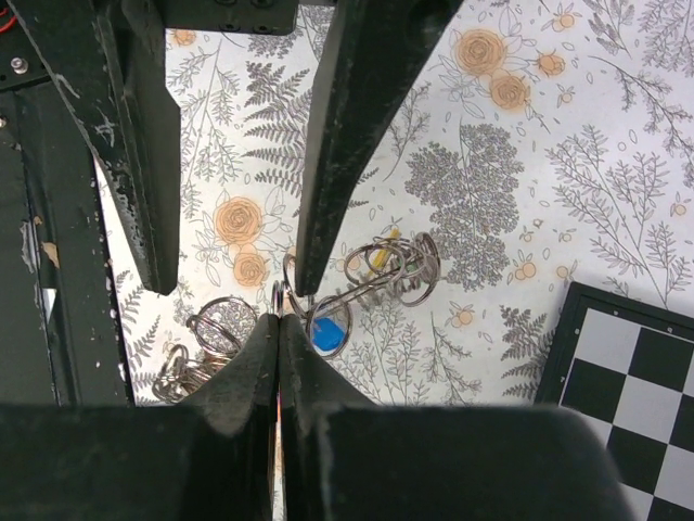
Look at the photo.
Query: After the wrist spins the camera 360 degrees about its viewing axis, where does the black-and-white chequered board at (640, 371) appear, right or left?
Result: Right.
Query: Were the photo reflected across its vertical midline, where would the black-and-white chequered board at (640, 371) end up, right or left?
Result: Left.
